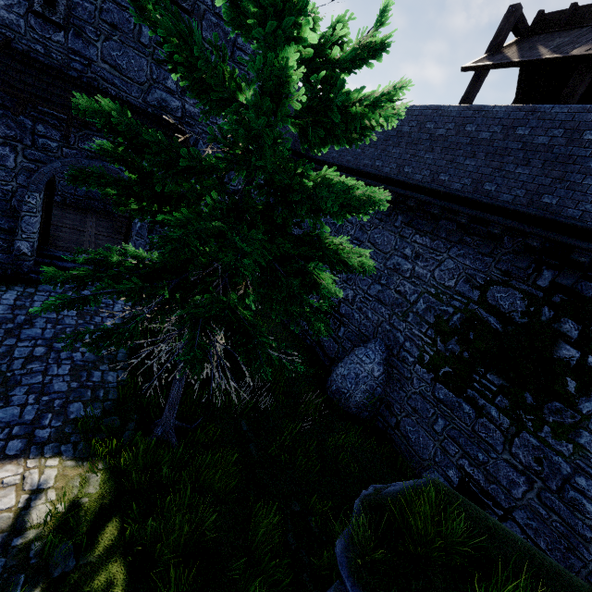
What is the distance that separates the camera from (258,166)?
3.39m

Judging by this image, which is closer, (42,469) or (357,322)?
(42,469)

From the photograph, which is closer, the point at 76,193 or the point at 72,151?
the point at 72,151

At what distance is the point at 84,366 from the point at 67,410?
1.42 metres

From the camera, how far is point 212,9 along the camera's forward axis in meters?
9.27

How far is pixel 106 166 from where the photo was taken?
32.2ft

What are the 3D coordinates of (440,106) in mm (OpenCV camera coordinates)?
(4791, -6261, 9797)

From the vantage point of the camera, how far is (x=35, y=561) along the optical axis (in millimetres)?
4102

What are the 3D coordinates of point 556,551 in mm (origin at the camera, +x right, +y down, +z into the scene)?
(5831, 5728, 6629)

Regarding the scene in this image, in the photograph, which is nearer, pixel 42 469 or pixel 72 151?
pixel 42 469

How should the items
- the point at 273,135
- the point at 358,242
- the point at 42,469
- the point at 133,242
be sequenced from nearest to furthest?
1. the point at 273,135
2. the point at 42,469
3. the point at 133,242
4. the point at 358,242

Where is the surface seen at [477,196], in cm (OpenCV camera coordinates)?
(521, -285, 849)

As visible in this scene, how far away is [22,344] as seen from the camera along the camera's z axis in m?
7.28

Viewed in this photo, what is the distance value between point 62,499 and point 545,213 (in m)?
11.5

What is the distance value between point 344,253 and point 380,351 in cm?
710

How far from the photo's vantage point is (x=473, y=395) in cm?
836

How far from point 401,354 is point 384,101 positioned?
8.50m

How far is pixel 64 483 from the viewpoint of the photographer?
5070 millimetres

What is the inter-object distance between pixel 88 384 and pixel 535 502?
10.9 meters

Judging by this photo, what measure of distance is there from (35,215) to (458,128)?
13.6m

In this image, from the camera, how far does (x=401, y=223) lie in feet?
36.0

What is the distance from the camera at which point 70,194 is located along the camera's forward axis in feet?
52.9

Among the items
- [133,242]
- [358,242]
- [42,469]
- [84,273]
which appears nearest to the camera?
[84,273]
